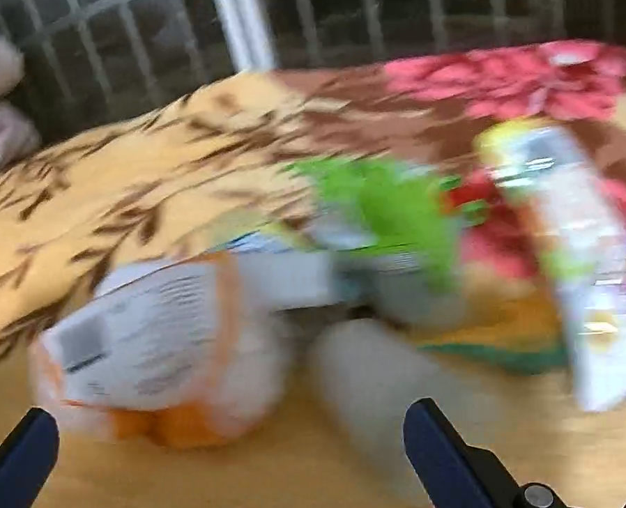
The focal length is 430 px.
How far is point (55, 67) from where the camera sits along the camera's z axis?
749mm

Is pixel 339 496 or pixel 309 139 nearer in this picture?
pixel 339 496

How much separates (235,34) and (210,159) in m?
0.24

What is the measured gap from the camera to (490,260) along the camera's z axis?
0.27 m

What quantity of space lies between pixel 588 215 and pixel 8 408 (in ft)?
1.09

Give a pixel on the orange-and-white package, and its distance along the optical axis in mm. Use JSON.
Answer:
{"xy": [158, 345], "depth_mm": 150}

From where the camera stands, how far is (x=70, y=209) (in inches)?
16.56

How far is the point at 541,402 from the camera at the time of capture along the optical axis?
0.18 metres

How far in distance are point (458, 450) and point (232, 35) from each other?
2.014ft

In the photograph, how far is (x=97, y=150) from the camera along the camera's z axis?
55.6 cm

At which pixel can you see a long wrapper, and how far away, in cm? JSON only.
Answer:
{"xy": [576, 240], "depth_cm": 17.2}

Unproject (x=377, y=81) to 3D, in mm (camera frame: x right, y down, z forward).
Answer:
(95, -235, 552)

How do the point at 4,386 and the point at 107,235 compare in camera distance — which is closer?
the point at 4,386

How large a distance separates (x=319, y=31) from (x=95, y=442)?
0.69 meters

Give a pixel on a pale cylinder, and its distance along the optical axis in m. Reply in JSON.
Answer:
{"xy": [374, 387], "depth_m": 0.159}

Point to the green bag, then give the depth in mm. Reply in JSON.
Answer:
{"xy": [388, 212], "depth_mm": 159}

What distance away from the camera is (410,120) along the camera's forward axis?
448 mm

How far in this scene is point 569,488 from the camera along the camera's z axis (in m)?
0.13

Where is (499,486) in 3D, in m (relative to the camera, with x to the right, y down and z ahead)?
(0.041, 0.045, 0.073)

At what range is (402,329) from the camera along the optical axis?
8.44 inches

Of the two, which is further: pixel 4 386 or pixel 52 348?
pixel 4 386
